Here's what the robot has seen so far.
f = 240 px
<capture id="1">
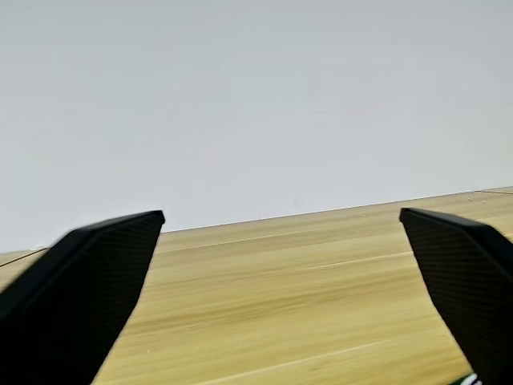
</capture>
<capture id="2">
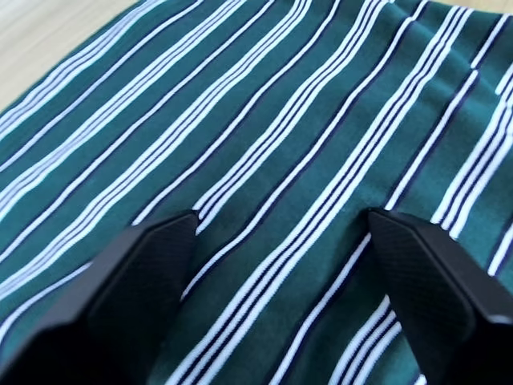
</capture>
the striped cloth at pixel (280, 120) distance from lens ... 11.7 centimetres
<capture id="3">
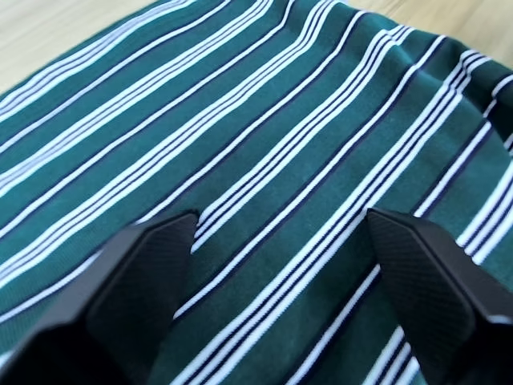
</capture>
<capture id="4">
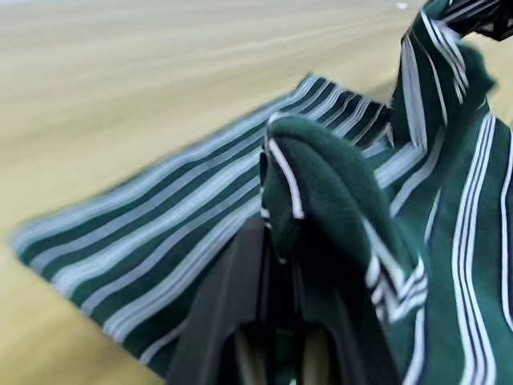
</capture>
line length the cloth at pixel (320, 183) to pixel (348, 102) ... 22.6 centimetres
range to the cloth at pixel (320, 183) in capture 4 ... 6.2 centimetres
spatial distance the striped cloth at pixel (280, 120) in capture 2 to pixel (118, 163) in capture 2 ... 8.2 centimetres
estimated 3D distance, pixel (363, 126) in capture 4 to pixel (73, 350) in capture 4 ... 25.0 centimetres
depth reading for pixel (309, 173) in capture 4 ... 6.3 centimetres
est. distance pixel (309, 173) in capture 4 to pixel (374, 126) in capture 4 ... 19.2 centimetres
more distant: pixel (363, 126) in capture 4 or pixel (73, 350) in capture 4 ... Pixel (363, 126) in capture 4
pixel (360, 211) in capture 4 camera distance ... 6.1 centimetres
